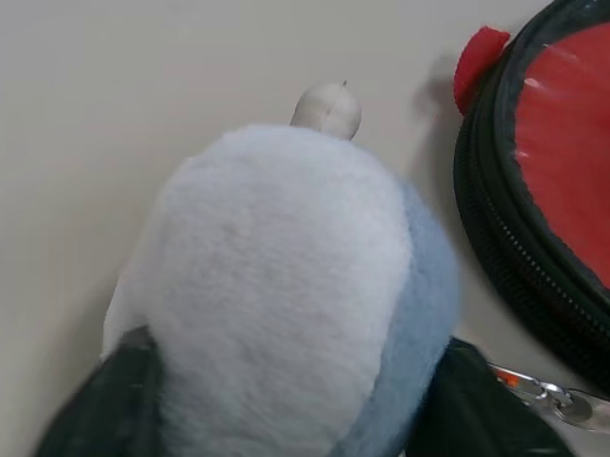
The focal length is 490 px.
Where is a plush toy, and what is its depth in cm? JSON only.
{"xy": [288, 279], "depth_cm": 7.3}
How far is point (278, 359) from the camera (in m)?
0.071
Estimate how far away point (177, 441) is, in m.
0.075
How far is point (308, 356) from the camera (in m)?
0.069
